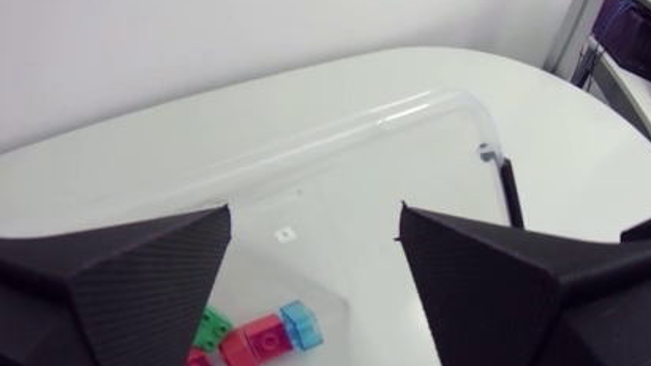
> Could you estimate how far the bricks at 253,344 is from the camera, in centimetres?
about 26.0 centimeters
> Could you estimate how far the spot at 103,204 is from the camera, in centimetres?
about 35.0 centimeters
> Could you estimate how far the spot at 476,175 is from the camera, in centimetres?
about 45.7 centimeters
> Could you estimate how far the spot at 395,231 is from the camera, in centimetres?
about 38.8 centimeters
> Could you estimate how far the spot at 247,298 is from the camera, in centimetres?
about 31.6 centimeters
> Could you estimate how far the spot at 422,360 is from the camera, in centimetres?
about 29.6 centimeters
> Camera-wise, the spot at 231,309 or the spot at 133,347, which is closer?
the spot at 133,347
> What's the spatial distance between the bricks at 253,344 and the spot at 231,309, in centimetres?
about 5.7 centimeters
